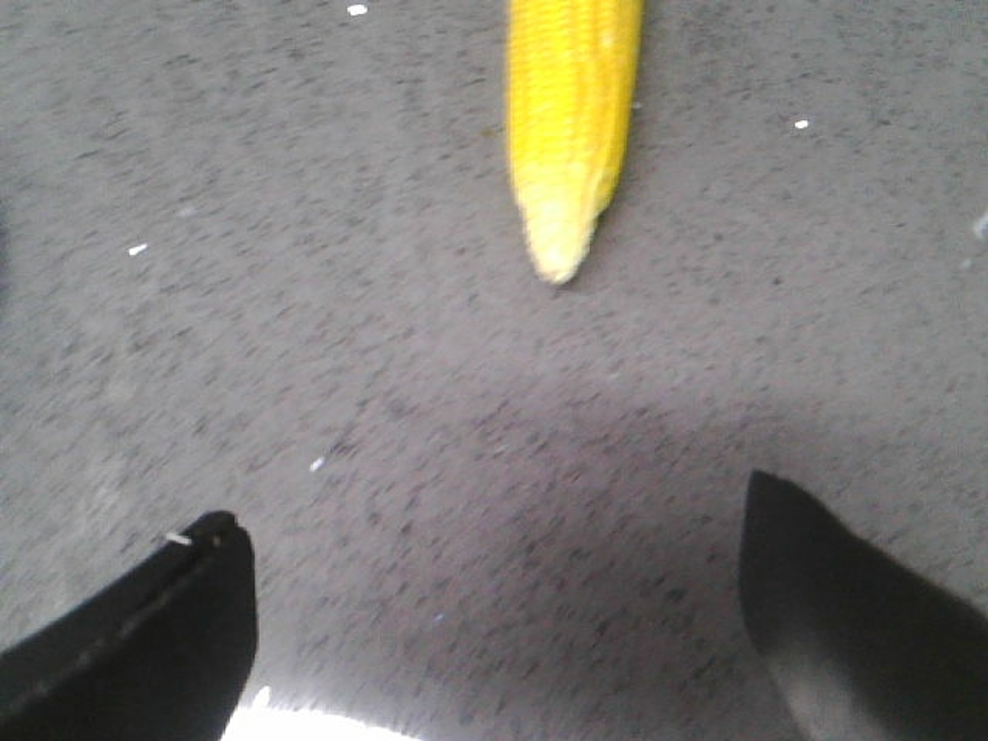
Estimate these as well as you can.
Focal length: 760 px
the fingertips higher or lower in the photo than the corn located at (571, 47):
Lower.
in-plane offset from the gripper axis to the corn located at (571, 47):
Right: 2.5 cm; up: 7.7 cm.
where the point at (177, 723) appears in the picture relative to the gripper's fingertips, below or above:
Below.
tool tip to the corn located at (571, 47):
21.4 cm.
